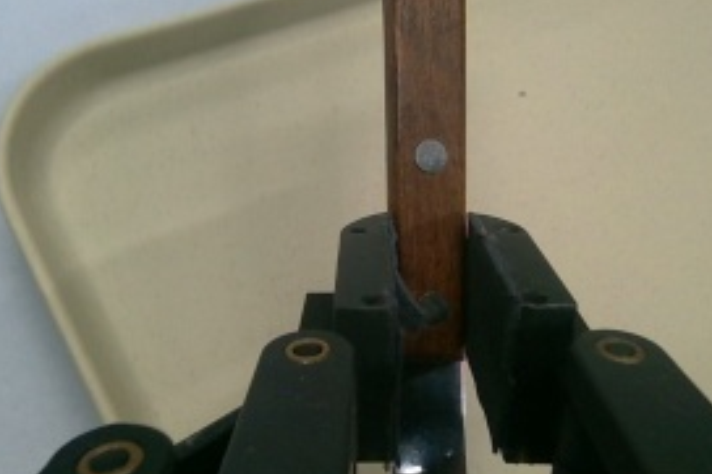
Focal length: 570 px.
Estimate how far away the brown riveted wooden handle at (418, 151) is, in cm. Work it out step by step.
Physical size ≈ 1.3 cm
Edges: (388, 151), (464, 151)
Size in the image = 464 - 388 = 76 px
Depth = focal length · physical size / size in the image = 570 · 1.3 / 76 = 9.8 cm
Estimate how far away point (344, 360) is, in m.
0.071
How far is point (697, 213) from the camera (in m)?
0.186
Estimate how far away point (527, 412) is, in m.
0.080
